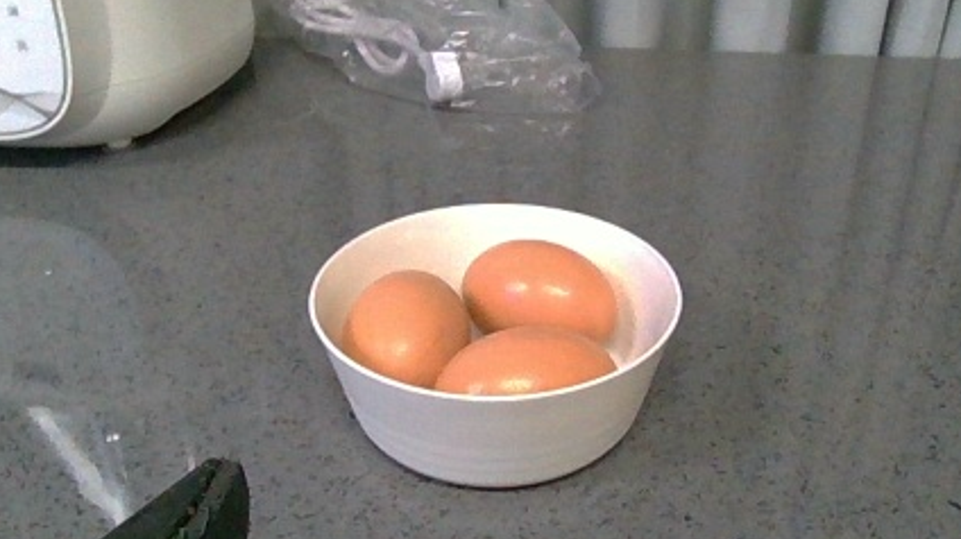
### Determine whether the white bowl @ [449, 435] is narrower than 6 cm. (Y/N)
N

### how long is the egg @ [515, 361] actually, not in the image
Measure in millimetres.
49 mm

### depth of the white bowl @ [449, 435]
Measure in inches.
10.0 in

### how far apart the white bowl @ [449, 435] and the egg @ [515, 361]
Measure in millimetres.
29 mm

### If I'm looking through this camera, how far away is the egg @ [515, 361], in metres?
0.262 m

